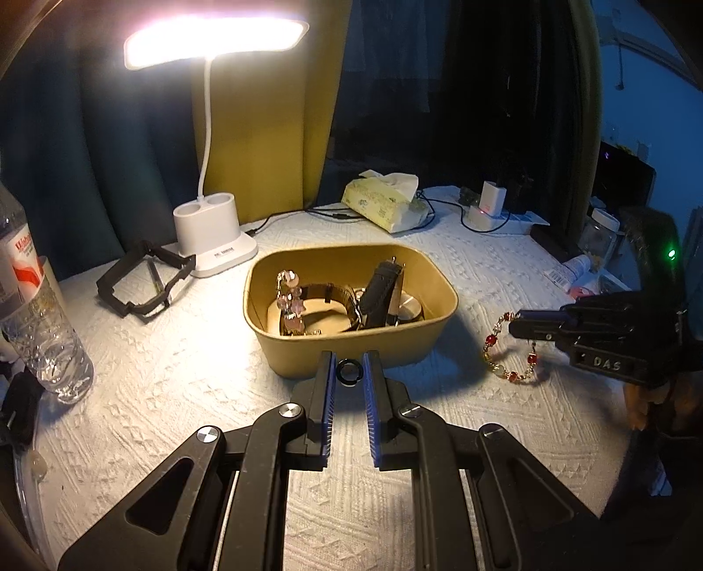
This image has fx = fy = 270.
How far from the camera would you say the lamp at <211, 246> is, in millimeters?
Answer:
About 325 mm.
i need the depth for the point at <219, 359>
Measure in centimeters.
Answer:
About 21 cm.
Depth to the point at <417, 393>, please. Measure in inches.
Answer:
About 8 in.
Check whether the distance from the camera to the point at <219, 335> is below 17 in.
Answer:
Yes.
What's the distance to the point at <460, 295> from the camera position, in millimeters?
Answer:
About 292 mm.
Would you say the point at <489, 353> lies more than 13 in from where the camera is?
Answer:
No.
